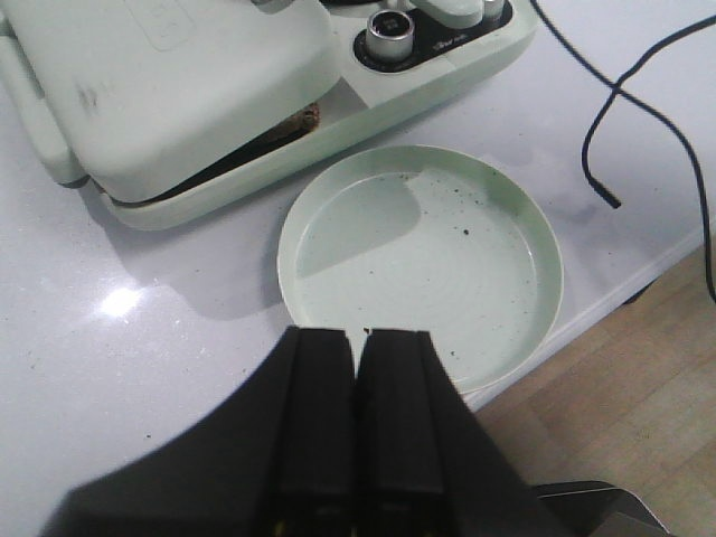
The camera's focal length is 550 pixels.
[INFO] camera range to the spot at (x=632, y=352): 111.7 centimeters.
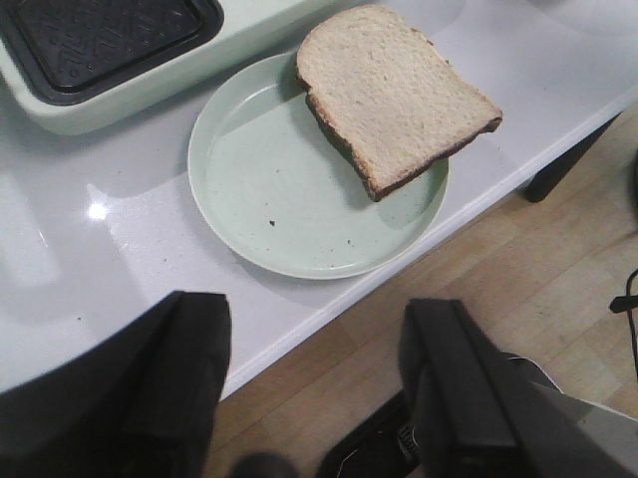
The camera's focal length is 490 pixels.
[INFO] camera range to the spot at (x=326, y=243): 33.9 centimeters.
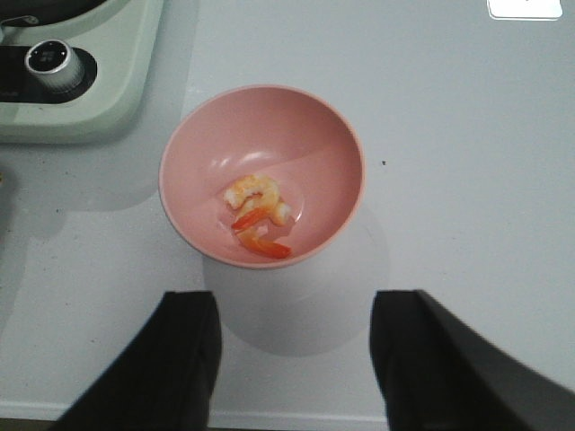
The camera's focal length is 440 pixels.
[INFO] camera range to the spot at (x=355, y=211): 27.0 centimeters.
